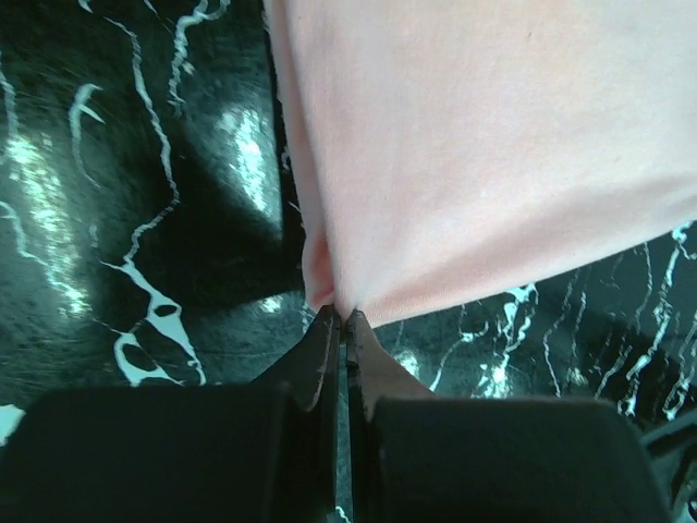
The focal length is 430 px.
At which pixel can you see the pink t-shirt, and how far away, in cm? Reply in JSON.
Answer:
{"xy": [479, 153], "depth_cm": 16.2}

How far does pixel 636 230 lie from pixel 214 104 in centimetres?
19.8

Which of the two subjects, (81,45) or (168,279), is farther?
(168,279)

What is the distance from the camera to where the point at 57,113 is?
11.2 centimetres

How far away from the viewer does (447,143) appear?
156mm

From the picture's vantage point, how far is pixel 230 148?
13.3 cm

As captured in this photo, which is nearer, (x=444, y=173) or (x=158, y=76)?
(x=158, y=76)

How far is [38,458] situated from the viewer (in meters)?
0.031

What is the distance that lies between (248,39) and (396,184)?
0.219 ft

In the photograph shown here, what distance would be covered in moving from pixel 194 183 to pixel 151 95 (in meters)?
0.027

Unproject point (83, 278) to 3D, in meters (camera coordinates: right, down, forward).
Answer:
(-0.082, 0.004, 0.130)

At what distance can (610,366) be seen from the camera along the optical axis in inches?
10.90

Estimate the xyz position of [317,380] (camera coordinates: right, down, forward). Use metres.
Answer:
(-0.006, 0.023, 0.083)

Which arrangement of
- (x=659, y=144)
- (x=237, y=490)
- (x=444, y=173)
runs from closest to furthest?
(x=237, y=490)
(x=444, y=173)
(x=659, y=144)

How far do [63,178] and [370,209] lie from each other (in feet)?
0.310

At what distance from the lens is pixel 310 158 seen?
0.141 metres

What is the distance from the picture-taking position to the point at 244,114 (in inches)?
5.18

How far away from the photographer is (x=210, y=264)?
0.144 m
